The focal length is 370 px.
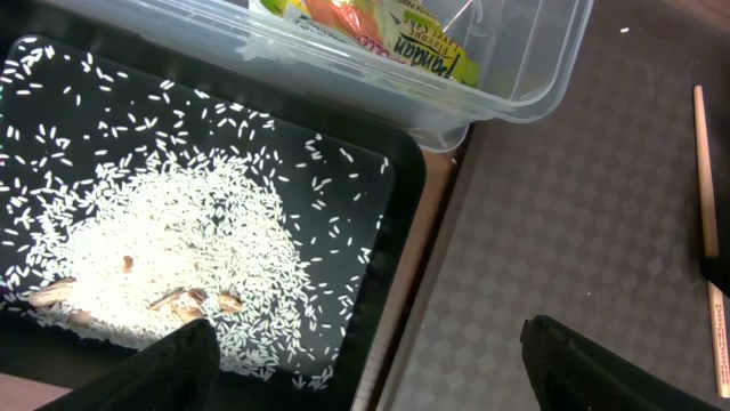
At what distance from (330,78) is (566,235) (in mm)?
201

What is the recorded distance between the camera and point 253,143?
0.785 feet

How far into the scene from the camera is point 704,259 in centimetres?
28.3

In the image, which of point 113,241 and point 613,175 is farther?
point 613,175

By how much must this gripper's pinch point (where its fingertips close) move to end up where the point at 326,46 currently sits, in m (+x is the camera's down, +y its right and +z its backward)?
(-0.098, -0.016, -0.054)

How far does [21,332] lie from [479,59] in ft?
1.092

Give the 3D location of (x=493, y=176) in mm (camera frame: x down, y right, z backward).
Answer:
(-21, 88, -261)

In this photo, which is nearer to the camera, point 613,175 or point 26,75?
point 26,75

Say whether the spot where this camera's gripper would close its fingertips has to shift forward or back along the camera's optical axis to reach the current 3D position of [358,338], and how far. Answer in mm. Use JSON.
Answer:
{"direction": "forward", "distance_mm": 147}

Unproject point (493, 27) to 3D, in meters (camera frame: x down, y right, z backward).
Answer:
(-0.121, 0.085, -0.251)

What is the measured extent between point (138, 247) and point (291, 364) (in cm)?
12.3

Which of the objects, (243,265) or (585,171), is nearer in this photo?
(243,265)

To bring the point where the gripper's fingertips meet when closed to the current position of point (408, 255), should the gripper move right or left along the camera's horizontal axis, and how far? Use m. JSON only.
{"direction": "right", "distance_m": 0.029}

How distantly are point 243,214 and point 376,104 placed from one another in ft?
0.359

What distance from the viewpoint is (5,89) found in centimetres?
22.0

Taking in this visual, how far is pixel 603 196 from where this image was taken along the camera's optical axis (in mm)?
273

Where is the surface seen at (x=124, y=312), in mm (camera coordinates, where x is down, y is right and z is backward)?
(66, -151, -228)

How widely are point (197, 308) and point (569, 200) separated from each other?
0.267 m

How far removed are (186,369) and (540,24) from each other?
204 millimetres

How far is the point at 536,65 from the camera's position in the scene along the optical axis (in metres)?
0.173

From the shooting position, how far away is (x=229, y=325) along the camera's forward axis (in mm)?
238

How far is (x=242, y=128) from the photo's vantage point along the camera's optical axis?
0.782 feet

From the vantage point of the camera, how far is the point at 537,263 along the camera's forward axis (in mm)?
266

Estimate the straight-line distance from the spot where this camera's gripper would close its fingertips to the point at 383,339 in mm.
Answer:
169

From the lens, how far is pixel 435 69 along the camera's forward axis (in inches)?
9.19
